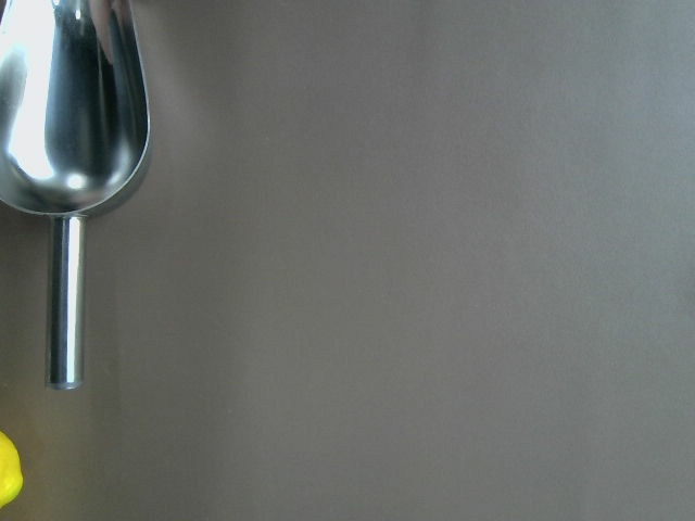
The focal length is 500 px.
How far is the point at <179, 98> from me, looking through this camera (mm)? -> 327
Say how far the point at <179, 98> is from the point at <571, 293>. Report lengths in mm. -> 295
The point at <636, 381> to the point at <160, 368>, how far (mm)? -> 331
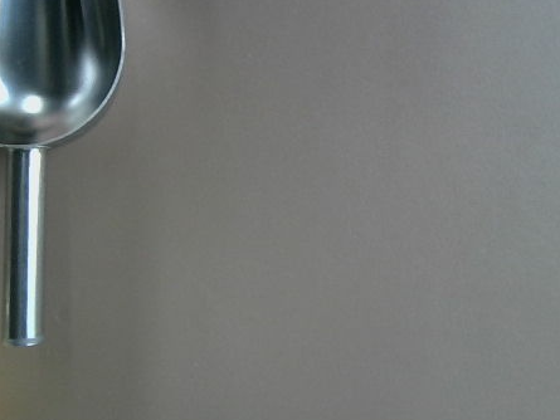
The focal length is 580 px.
How far is the point at <432, 126> from me, looking through this camera (mm)? -> 339
Say how far the point at <308, 292> is from the point at <432, 126>. Report lengths in mm. -> 121
The point at <311, 179> to the point at <150, 392>, how far (mm)? -> 160
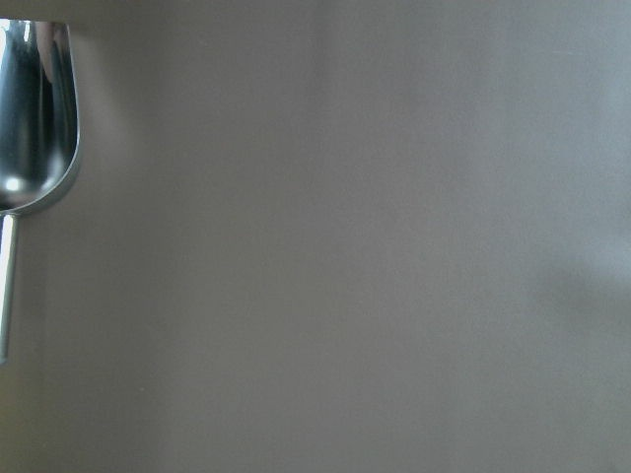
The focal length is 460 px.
How far is the point at <339, 104> from me, looking through this camera (mm)? -> 364
Say how far the point at <339, 104> is from the point at <437, 87>. Report lengths in mm. -> 82
The point at <603, 33> to the point at <130, 278>, how far (mm)? -> 439
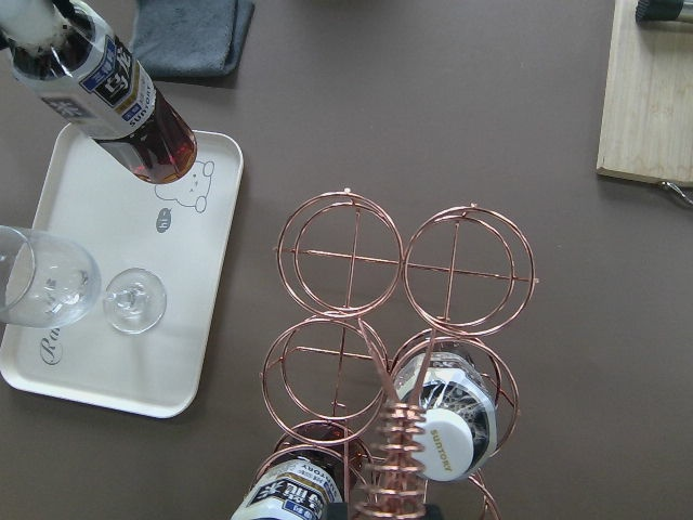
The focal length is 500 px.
How far is the point at <657, 377> from me, looking through this camera (mm)? -> 483
Say how far the point at <88, 316> is from the point at <442, 153>. Report lengths in mm. -> 422
The point at <657, 377> to the point at <485, 276>, how far (mm)? -> 187
